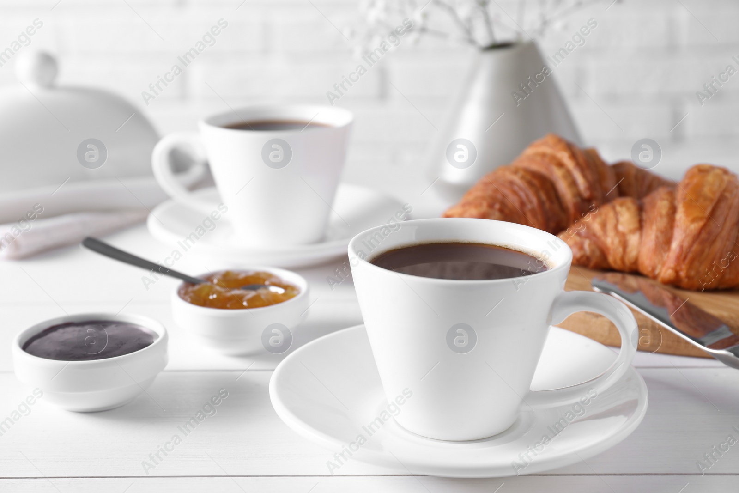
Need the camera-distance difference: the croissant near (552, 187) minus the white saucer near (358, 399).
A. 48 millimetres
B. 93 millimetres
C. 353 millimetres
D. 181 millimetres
D
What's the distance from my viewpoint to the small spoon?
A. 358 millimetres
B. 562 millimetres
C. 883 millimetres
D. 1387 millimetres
B
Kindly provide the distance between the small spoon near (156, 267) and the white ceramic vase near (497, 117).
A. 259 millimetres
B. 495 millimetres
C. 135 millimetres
A
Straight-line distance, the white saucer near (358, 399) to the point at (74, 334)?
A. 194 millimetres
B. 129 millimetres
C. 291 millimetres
B
